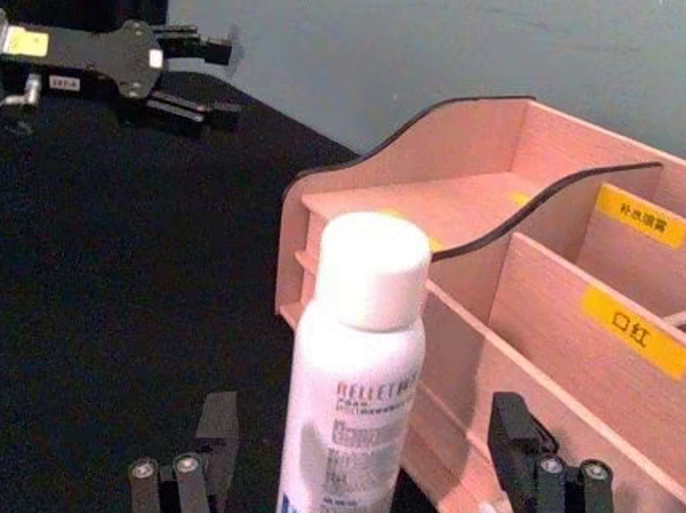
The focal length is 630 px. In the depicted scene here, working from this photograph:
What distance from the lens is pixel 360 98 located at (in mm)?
682

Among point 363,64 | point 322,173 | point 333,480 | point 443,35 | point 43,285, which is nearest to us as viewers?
point 333,480

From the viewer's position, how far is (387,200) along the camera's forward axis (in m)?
0.380

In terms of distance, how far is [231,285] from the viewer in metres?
0.433

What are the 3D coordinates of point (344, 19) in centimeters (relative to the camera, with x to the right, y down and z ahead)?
(0.2, -25.9, 67.3)

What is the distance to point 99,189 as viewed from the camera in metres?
0.535

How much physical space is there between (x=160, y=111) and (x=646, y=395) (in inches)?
12.06

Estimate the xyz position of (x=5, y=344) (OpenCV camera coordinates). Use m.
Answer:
(-0.188, 0.049, 0.351)

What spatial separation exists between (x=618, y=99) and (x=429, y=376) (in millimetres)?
285

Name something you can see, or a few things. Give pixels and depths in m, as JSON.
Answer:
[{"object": "bottle", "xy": [347, 406], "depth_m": 0.206}]

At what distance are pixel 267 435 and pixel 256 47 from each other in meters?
0.627

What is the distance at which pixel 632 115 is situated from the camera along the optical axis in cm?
45.1

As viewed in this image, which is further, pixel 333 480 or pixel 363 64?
pixel 363 64

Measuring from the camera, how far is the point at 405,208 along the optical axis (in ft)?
1.227

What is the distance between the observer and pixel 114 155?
60.3 cm

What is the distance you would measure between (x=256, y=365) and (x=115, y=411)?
0.263ft

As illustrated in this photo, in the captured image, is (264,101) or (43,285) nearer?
(43,285)

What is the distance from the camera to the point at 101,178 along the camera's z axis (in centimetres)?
55.5
